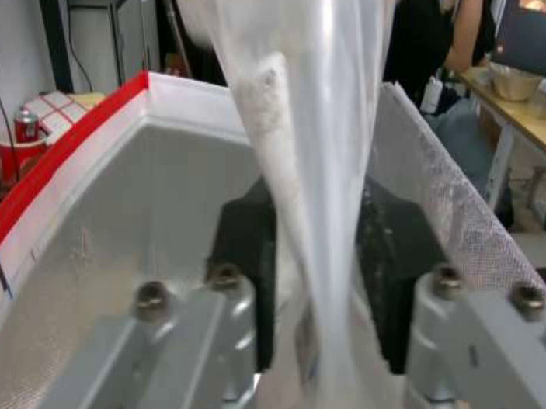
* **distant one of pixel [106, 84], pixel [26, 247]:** pixel [106, 84]
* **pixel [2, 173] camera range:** 95.0 cm
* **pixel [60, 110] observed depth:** 114.1 cm
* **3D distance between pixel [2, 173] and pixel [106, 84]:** 78.0 cm
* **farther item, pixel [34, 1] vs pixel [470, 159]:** pixel [470, 159]
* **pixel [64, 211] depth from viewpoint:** 20.1 cm
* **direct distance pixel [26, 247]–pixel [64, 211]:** 2.5 cm
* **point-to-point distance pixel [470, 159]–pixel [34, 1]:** 154.7 cm
